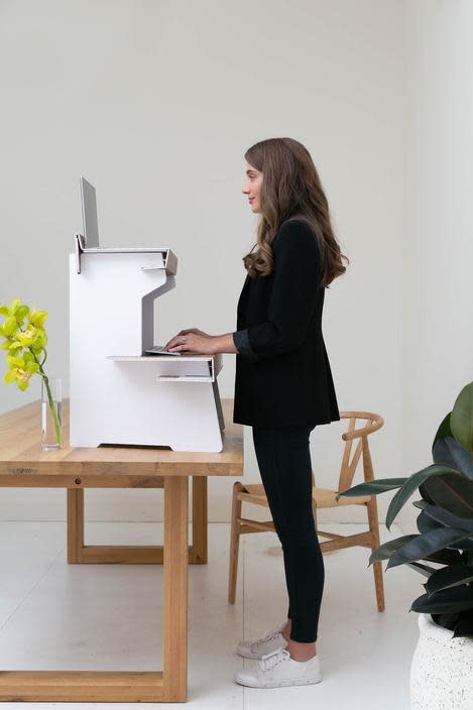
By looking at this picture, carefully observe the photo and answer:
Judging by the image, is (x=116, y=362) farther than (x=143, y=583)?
No

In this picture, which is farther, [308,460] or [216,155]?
[216,155]

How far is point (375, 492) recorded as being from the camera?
6.73 ft

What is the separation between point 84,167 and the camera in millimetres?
4555

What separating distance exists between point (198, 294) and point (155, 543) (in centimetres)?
127

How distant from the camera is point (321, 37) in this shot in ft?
14.8

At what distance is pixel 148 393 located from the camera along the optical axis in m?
2.41

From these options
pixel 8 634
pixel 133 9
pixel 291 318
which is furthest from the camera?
pixel 133 9

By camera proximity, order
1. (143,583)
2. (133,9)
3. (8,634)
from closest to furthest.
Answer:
(8,634)
(143,583)
(133,9)

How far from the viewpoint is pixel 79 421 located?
2438 millimetres

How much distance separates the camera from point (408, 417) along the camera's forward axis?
4.40 metres

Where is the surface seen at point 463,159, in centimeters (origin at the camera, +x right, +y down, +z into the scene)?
(84, -72, 329)

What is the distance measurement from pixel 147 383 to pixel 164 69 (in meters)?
2.62

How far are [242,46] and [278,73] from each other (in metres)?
0.23

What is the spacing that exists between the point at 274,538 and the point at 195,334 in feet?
6.92

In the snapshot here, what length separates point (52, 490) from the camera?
4613 millimetres

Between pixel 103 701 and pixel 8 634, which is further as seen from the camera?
pixel 8 634

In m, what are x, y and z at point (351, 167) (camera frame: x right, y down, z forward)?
(0.59, -0.95, 4.52)

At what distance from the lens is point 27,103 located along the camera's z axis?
14.9ft

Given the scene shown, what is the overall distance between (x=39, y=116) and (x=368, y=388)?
86.4 inches

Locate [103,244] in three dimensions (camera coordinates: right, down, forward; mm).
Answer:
(-687, -570, 4570)

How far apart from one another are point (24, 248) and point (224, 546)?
6.01 ft

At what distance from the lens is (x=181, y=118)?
4531 mm
